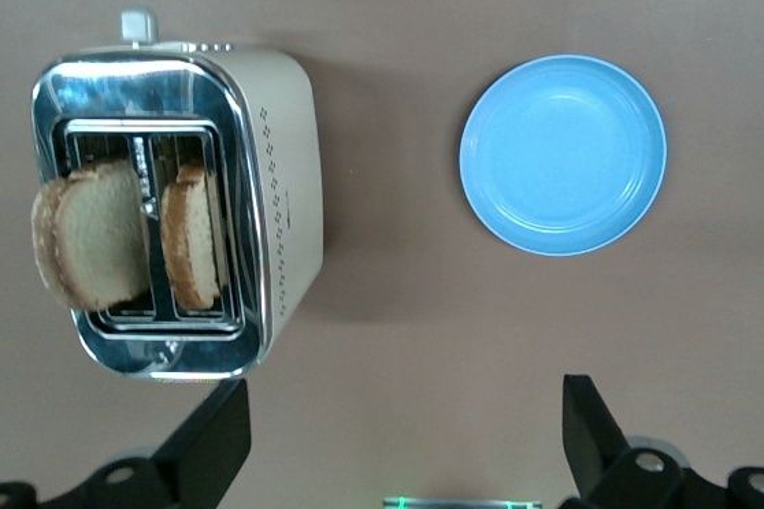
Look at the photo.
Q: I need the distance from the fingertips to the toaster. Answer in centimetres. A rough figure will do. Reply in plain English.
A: Measured at the fingertips, my distance to the toaster is 28 cm.
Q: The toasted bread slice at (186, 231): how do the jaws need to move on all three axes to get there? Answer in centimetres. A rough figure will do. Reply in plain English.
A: Along the gripper's own axes, the toasted bread slice at (186, 231) is offset from the fingertips by 15 cm to the left, 2 cm up and 18 cm forward.
